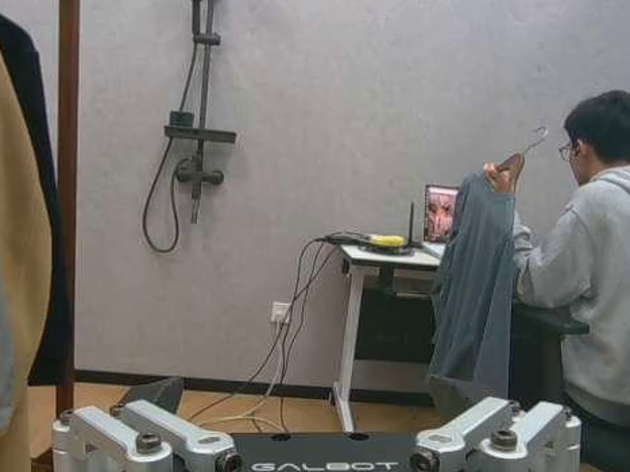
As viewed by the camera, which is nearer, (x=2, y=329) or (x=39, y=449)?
(x=2, y=329)

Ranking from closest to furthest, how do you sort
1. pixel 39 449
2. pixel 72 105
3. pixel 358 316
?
pixel 72 105
pixel 39 449
pixel 358 316

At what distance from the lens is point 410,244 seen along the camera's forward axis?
208.2 centimetres

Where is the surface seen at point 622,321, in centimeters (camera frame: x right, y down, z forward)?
(73.3, 20.6, 129.9)

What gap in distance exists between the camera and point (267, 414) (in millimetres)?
2157

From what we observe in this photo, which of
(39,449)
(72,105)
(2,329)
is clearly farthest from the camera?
(39,449)

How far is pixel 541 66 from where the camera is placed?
2288mm

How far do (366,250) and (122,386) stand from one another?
1219 millimetres

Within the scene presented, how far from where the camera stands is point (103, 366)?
2.239 meters

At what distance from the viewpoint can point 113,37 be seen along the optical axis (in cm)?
207.8

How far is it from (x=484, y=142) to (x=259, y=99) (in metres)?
0.960

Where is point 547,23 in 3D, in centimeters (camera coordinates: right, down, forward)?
(94.3, -86.4, 226.6)

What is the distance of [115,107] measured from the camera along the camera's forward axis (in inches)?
83.15

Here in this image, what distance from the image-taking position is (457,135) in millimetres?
2288

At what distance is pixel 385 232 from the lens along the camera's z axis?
7.572ft

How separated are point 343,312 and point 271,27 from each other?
1211 millimetres

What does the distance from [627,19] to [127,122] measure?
2087mm

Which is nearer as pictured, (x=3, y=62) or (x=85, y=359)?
(x=3, y=62)

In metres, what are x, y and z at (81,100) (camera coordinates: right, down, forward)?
(-0.922, -0.536, 2.071)

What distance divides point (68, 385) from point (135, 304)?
850mm

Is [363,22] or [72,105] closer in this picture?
[72,105]

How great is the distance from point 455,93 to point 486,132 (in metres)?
0.212

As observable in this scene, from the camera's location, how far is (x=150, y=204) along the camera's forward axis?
217.6cm
